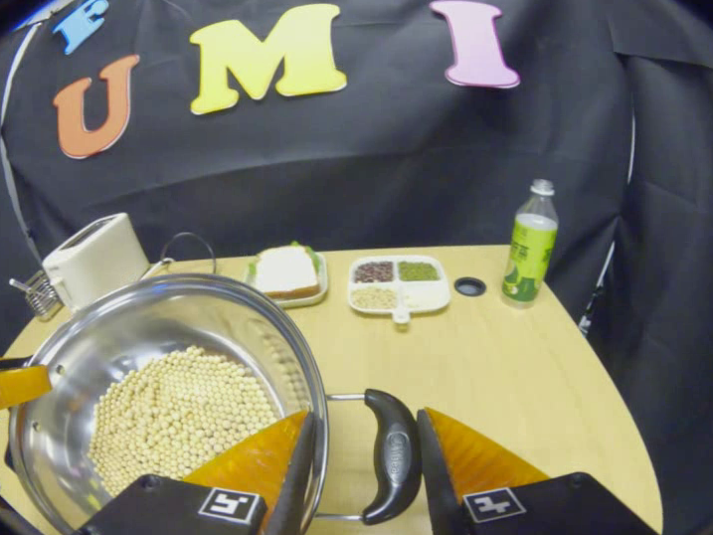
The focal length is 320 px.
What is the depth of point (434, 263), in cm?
55.4
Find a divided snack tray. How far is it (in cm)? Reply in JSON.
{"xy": [423, 295], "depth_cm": 47.7}
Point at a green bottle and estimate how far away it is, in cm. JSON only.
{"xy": [538, 216], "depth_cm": 36.4}
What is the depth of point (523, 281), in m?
0.418
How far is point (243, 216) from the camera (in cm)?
71.1
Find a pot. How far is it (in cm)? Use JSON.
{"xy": [171, 313], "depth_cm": 23.5}
